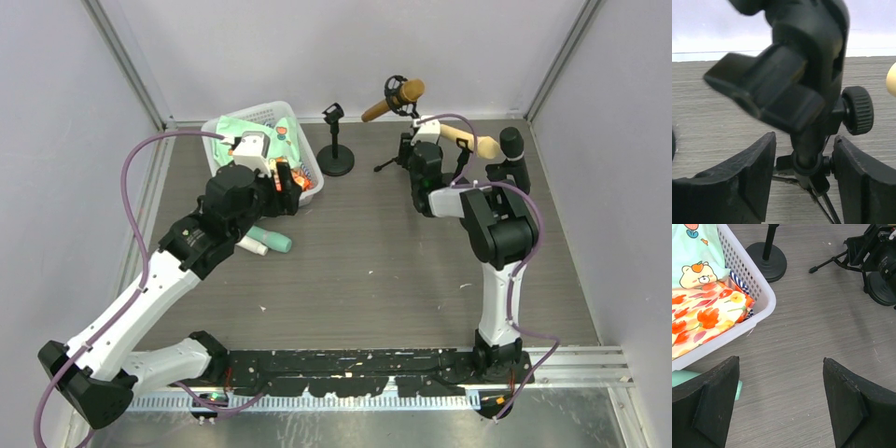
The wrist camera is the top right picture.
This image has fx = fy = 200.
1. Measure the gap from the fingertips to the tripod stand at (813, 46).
10.9 cm.
